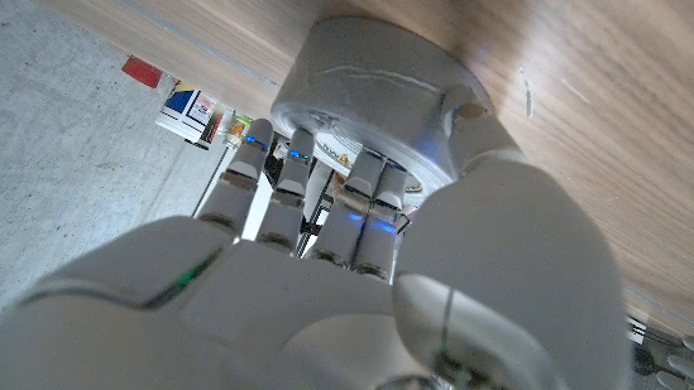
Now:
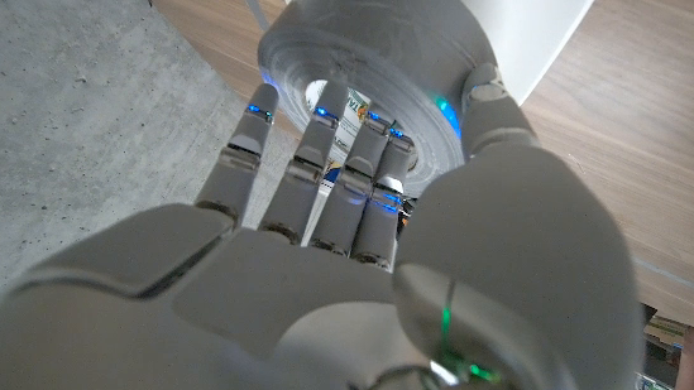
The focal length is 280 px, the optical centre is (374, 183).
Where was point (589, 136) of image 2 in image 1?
[601, 4]
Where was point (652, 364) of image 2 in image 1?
hidden
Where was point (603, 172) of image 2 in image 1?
[569, 117]
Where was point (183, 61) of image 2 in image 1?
out of view
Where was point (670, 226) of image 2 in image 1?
[611, 211]
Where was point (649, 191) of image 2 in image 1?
[627, 160]
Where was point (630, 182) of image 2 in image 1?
[606, 141]
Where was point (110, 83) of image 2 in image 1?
out of view
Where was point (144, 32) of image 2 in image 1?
out of view
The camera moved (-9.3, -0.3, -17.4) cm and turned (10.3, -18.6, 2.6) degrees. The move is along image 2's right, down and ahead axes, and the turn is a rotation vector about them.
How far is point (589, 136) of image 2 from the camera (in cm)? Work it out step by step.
In image 1: (601, 4)
Lens distortion: small, but non-square pixels can throw off triangulation
Depth ≈ 24.2 cm
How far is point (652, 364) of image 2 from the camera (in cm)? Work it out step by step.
In image 1: hidden, so can't triangulate
Depth ≈ 168.5 cm
